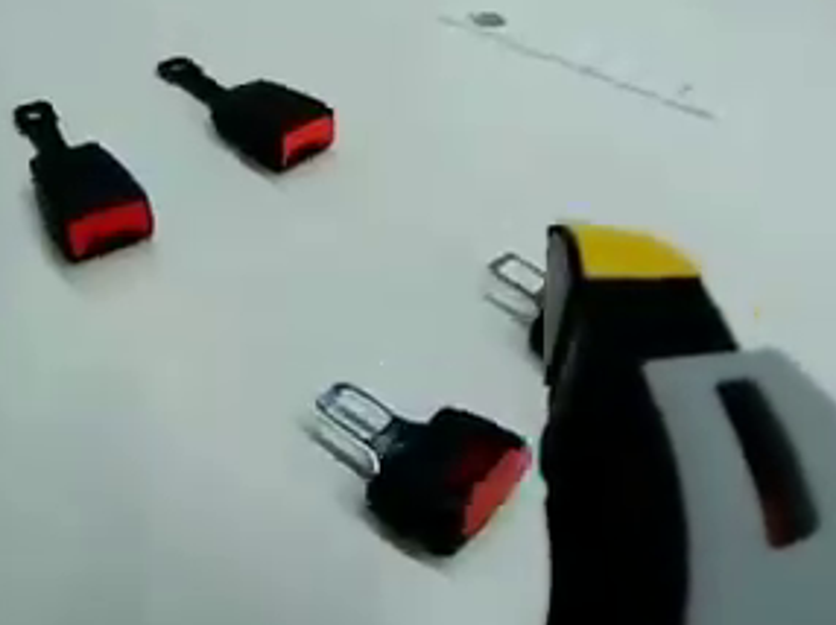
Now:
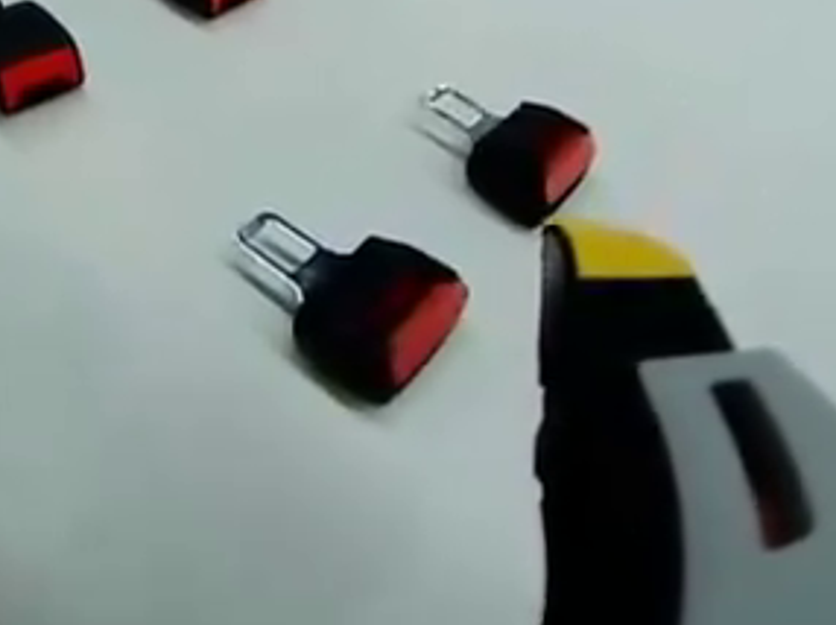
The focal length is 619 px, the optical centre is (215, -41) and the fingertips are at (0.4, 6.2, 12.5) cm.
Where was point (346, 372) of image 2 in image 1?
[417, 530]
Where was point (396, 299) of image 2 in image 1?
[467, 465]
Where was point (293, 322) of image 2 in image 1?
[368, 487]
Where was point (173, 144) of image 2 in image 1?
[245, 302]
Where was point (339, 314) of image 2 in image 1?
[412, 478]
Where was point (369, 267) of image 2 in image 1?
[443, 436]
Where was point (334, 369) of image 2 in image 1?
[406, 528]
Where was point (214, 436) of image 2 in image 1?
[297, 592]
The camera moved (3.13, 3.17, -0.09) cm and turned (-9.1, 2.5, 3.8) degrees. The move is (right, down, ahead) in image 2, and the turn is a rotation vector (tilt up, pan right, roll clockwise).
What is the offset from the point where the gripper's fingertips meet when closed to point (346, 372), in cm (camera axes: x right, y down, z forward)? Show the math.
Match in image 1: (417, 530)
Lens distortion: too large to triangulate
Depth ≈ 16.1 cm
Right of the camera ≈ 4.1 cm
Down from the camera ≈ 13.1 cm
Offset = (right, down, depth) - fingertips = (4.1, 13.1, 16.1) - (0.4, 6.2, 12.5) = (3.7, 6.9, 3.6) cm
Is that point where the fingertips would close? no
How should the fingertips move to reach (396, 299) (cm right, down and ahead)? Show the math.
Match in image 1: (467, 465)
Lens distortion: too large to triangulate
Depth ≈ 16.5 cm
Right of the camera ≈ 5.6 cm
Down from the camera ≈ 10.5 cm
Offset = (right, down, depth) - fingertips = (5.6, 10.5, 16.5) - (0.4, 6.2, 12.5) = (5.2, 4.3, 4.0) cm
Is that point where the fingertips would close? no
